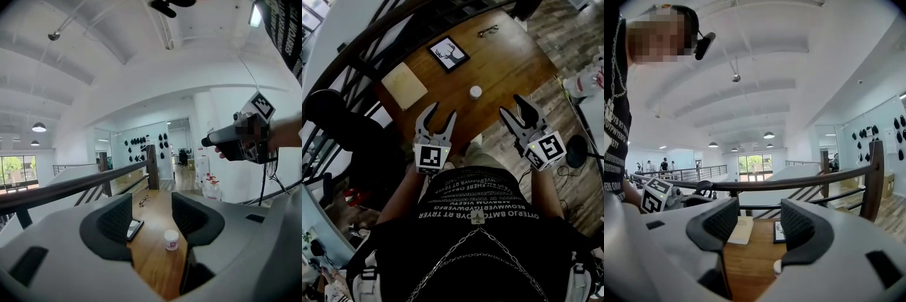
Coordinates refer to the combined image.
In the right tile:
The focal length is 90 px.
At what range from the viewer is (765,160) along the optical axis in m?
5.357

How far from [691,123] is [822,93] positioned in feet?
18.893

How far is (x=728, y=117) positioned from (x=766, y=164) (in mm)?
3396

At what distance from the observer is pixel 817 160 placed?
2.745m

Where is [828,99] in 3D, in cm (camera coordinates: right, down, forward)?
(131.8, -95.8, 120.0)

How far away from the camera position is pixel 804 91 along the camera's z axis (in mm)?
2099

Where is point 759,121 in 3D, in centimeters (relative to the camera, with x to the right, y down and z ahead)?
(26.6, -163.1, 472.9)

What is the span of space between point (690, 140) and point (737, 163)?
3.182 m

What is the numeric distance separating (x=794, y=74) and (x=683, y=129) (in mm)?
5727

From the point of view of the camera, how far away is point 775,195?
1930 millimetres

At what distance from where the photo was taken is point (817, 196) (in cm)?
181.4

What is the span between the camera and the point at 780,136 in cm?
534.5

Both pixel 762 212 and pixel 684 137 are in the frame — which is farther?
pixel 684 137

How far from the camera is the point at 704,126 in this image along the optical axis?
15.236 feet

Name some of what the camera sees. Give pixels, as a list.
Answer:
- container (777, 267)

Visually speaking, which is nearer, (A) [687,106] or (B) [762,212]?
(B) [762,212]

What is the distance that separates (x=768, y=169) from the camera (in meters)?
5.288

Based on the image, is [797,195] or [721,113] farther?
[721,113]
